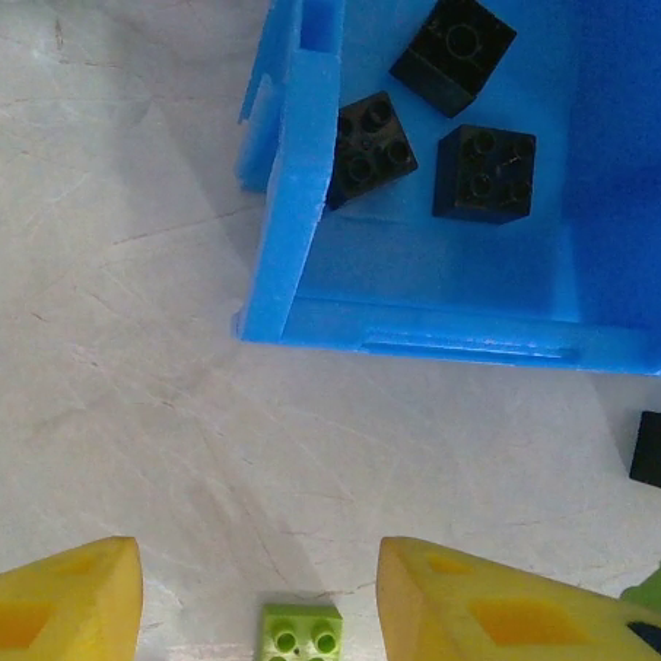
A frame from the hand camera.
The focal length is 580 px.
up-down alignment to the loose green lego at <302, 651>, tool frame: down: 13.1 cm
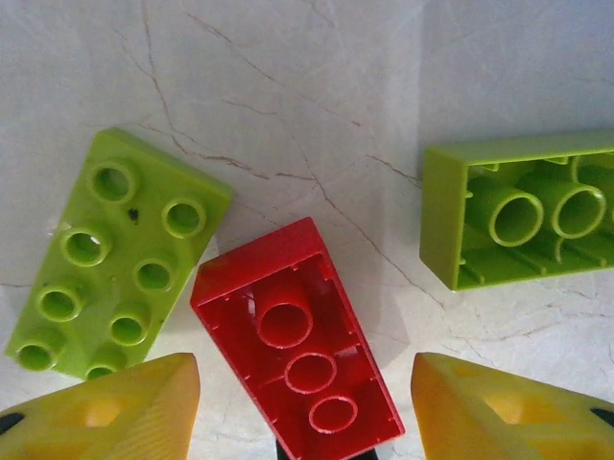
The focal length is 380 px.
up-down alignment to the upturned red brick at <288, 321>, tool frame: up: 1.4 cm
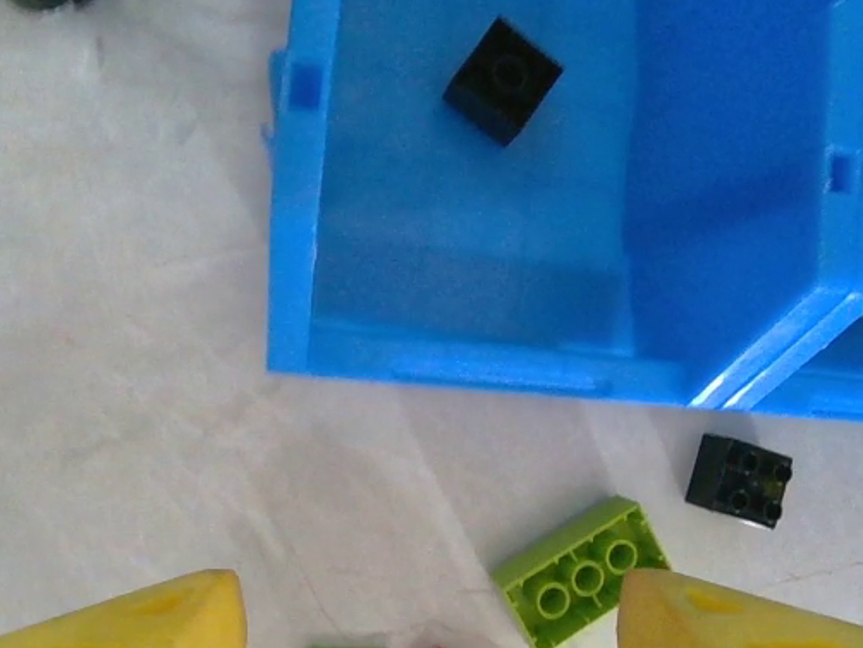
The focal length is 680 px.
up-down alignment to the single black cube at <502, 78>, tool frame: up: 5.3 cm
